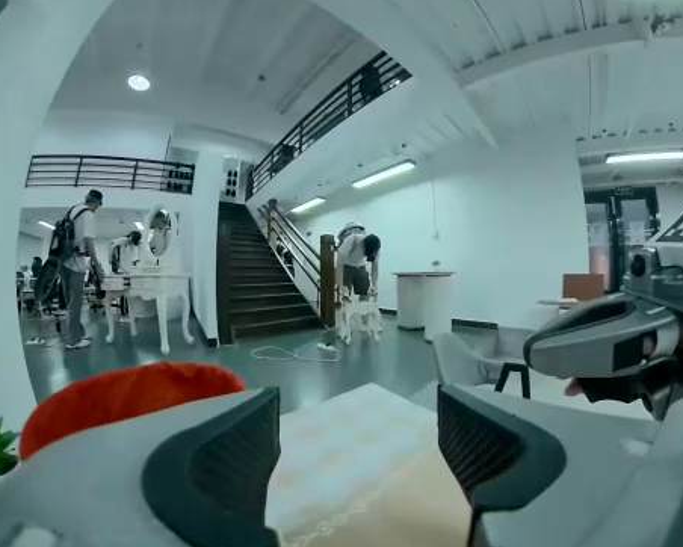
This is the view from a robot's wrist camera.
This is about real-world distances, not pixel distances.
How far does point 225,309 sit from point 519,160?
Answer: 12.6ft
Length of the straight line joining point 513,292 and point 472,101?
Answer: 7.2ft
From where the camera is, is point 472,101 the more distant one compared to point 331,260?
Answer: No
